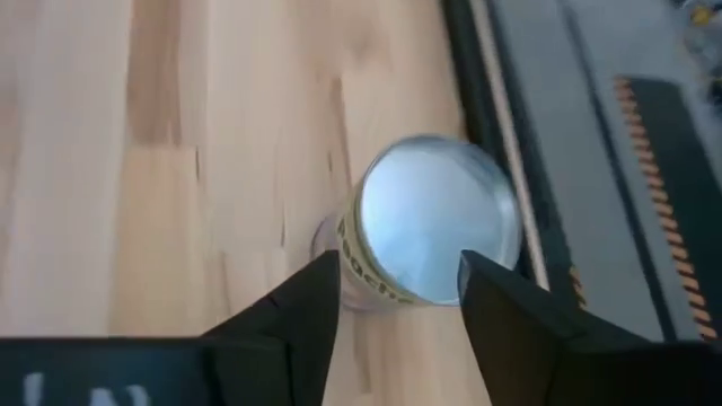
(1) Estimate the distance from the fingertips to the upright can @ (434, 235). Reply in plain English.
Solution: Approximately 1.1 in.
